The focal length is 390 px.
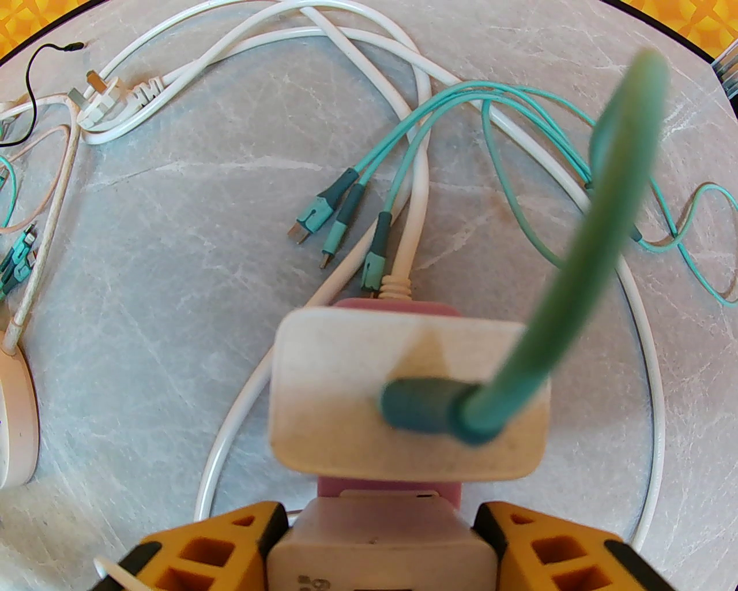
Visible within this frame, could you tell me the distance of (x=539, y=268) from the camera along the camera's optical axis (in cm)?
16.2

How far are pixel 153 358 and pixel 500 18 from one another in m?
0.287

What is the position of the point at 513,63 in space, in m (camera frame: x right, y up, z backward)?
(0.084, 0.150, -0.178)

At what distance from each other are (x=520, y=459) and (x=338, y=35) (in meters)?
0.214

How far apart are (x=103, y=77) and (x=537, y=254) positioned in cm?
29.7

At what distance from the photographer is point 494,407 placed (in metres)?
0.062

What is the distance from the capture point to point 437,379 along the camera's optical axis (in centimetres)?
6.8

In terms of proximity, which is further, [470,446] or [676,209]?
[676,209]

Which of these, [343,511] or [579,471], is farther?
[579,471]

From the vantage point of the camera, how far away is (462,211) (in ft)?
0.540

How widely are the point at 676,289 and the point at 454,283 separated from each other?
0.450ft

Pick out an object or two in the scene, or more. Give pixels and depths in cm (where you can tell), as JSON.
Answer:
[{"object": "socket", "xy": [397, 307]}, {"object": "thick teal cable", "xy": [606, 231]}, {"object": "plug", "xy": [374, 533], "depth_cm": 7.1}, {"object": "cream cord", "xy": [413, 231]}]

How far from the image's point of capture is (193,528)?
0.068m

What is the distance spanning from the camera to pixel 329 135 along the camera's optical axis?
6.60 inches

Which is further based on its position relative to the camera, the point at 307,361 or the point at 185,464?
the point at 185,464

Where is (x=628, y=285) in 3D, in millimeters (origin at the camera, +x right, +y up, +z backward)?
(128, 16, -159)

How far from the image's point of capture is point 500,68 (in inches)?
6.96

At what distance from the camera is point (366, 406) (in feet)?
0.221
